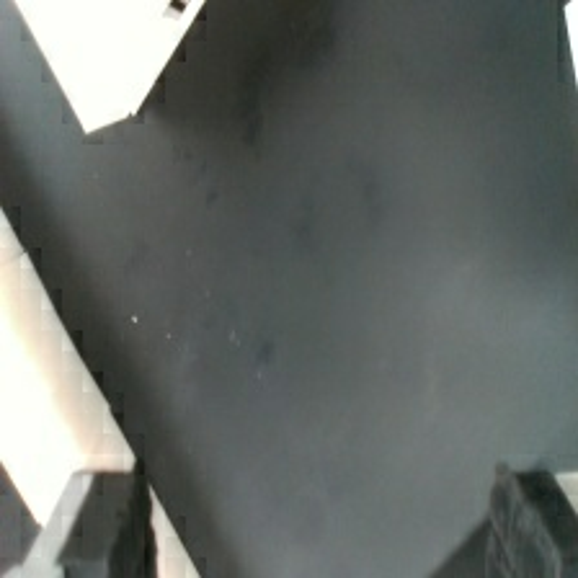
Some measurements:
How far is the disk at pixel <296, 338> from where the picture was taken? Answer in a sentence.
I don't see any disk in this image.
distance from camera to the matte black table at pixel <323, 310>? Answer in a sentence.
It's about 7.1in away.
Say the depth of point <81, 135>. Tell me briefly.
Roughly 6.4in.
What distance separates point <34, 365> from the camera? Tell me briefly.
Approximately 6.1in.
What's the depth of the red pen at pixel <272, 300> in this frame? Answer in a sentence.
This photo doesn't show any red pen.
